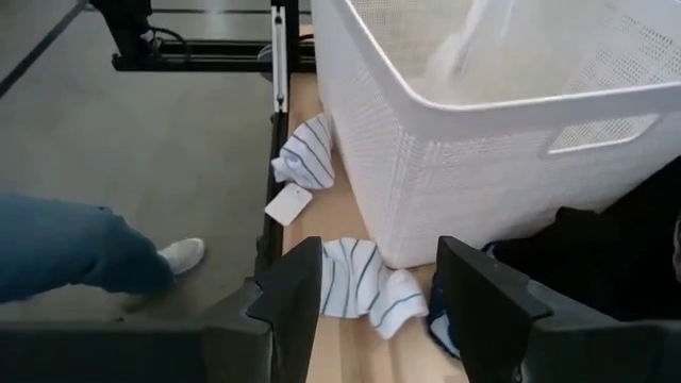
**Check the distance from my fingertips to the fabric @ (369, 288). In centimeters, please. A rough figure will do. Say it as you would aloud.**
twenty-two centimetres

